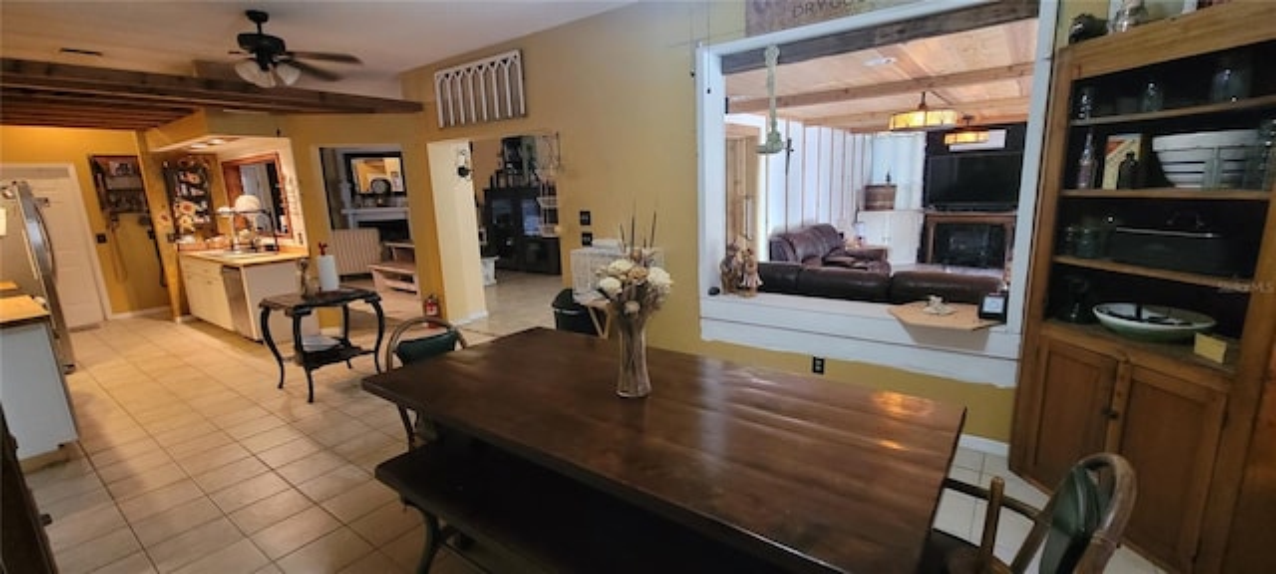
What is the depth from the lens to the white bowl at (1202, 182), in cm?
181.4
